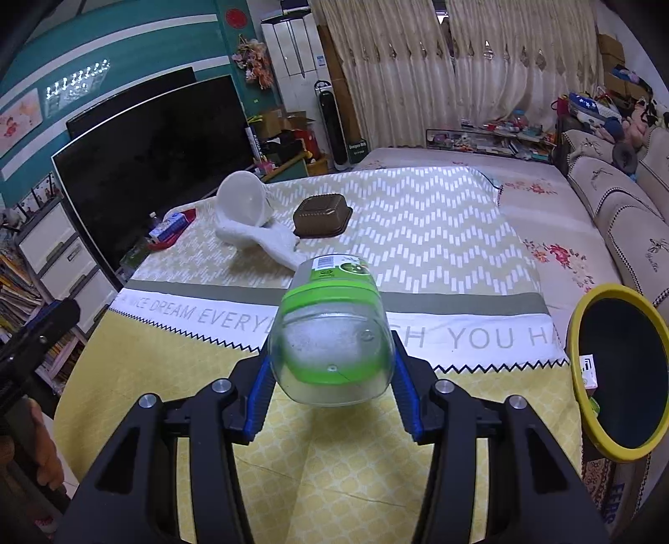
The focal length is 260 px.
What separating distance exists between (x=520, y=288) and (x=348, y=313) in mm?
191

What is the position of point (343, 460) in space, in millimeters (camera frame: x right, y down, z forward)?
(7, 117, 130)

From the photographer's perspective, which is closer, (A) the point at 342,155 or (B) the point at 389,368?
(B) the point at 389,368

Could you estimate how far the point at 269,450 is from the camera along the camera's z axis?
142 mm

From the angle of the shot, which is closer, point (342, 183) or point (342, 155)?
point (342, 183)

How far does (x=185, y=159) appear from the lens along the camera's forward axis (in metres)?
1.415

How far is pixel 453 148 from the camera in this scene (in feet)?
6.387

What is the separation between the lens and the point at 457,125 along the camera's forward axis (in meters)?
2.115

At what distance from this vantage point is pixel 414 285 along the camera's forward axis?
225mm

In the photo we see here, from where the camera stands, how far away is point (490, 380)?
0.143 metres

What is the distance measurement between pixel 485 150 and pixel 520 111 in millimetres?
720

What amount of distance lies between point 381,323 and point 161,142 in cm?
179.7

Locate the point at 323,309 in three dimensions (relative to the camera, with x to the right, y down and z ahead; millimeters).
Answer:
(-3, 13, 94)

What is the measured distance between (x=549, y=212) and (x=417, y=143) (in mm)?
1748

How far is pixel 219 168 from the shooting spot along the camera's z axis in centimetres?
166.6

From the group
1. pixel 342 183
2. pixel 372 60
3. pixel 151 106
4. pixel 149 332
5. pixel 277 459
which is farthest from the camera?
pixel 372 60

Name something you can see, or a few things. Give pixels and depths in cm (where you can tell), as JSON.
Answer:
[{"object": "clear plastic jar", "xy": [330, 330]}, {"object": "yellow bedspread", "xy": [334, 481], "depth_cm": 12.0}]

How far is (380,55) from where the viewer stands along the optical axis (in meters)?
1.878
